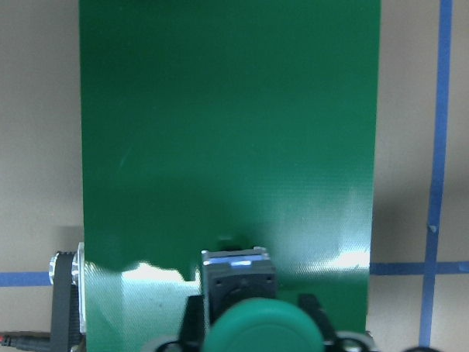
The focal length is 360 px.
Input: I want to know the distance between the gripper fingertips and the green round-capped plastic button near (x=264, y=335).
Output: Looks like 4.8 cm.
